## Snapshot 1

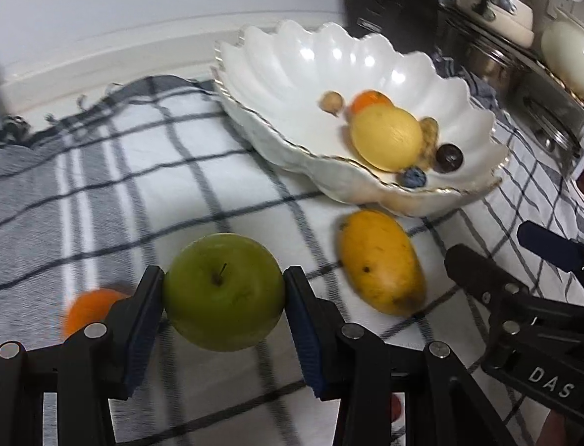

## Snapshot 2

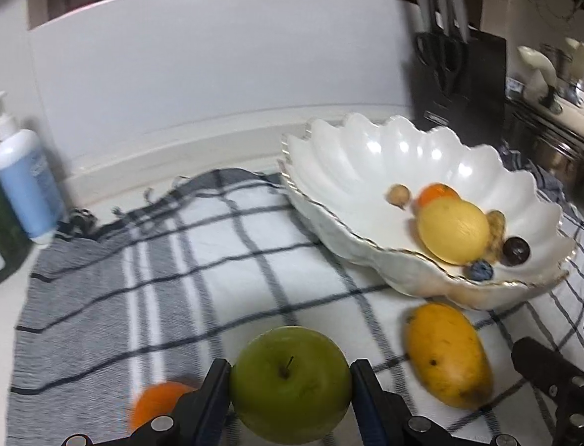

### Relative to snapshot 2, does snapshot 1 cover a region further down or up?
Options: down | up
down

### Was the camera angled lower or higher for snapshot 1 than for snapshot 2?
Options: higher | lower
lower

